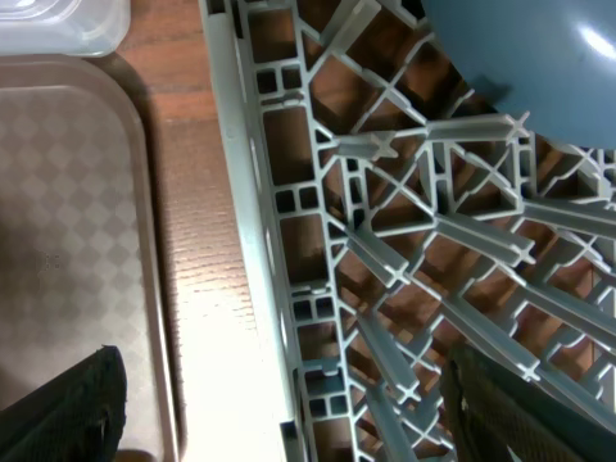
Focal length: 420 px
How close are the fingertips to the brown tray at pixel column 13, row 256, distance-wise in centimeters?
Around 22.7 cm
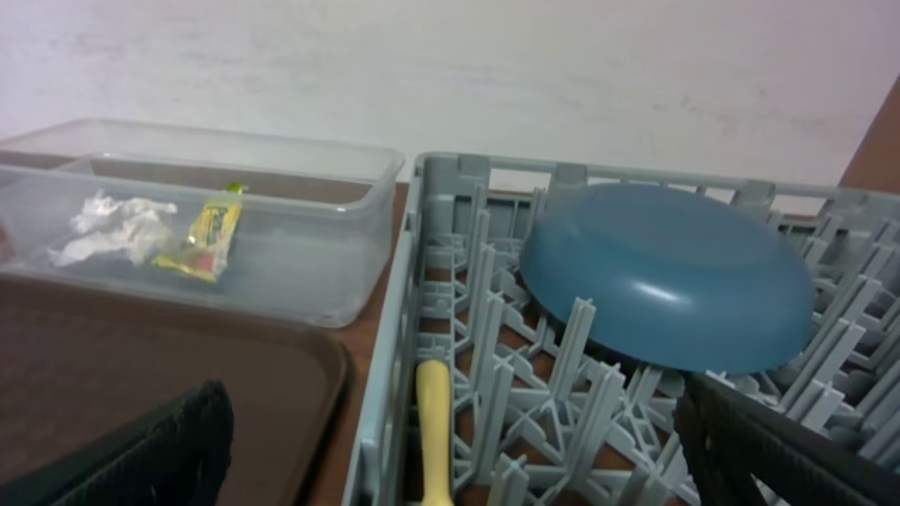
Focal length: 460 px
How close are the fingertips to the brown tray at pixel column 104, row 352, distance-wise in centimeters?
Around 32.7 cm
